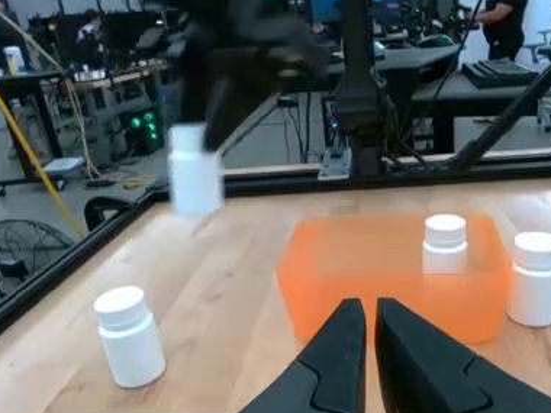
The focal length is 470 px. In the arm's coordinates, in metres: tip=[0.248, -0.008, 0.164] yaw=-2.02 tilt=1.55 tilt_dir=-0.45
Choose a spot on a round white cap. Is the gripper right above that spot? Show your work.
Round white cap: at (538, 247)
Going straight down, the gripper lands: below the image
Error right in the image ≈ 0.152 m
Error up in the image ≈ 0.243 m
Image right, in the arm's axes = (cos(yaw), sin(yaw)) = (cos(-2.02), sin(-2.02)) = (-0.434, -0.901)
Image up, in the arm's axes = (-sin(yaw), cos(yaw)) = (0.901, -0.434)
Move = error right * image right + error up * image up = 0.152 * (-0.434, -0.901) + 0.243 * (0.901, -0.434) = (0.153, -0.242) m
New position = tip + move = (0.248, -0.008) + (0.153, -0.242) = (0.401, -0.250) m
Length of the move = sqrt(0.153^2 + (-0.242)^2) = 0.286 m
Lined up (within 0.02 m)? 0.286 >= 0.02, so no
